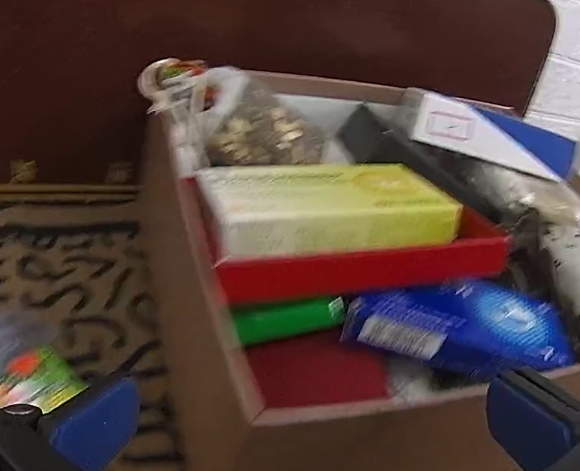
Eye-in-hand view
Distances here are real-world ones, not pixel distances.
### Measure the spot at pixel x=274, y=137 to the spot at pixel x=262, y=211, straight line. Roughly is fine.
roughly 4 inches

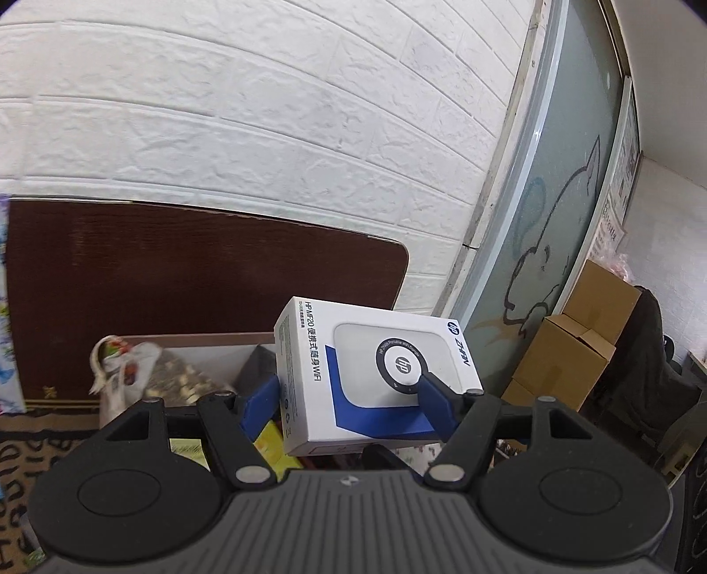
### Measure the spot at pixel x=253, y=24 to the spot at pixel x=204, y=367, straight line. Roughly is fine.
roughly 14 inches

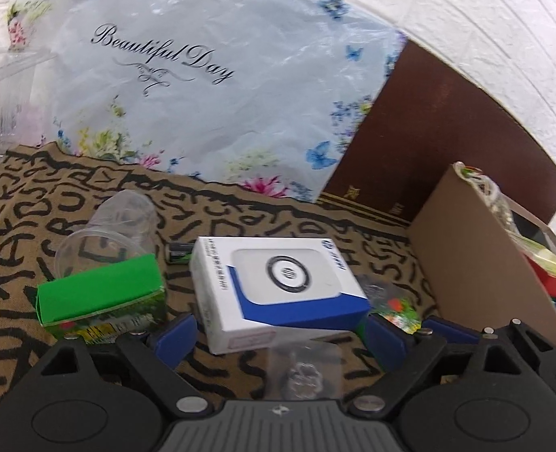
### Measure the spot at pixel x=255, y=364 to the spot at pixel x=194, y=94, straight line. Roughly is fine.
roughly 10 inches

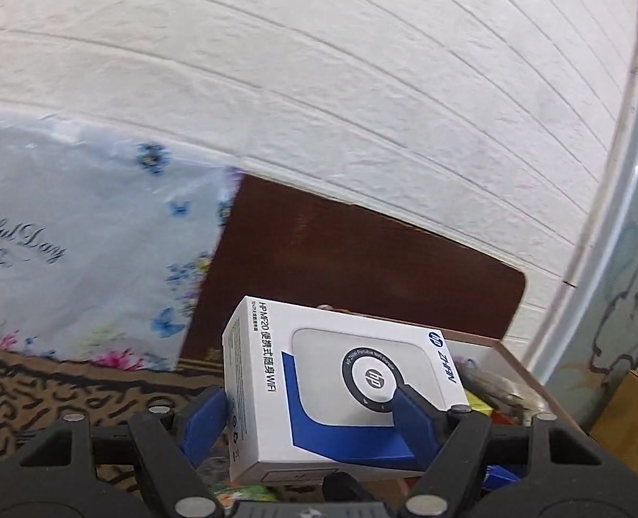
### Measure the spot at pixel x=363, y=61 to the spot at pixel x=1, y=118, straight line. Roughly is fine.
roughly 15 inches

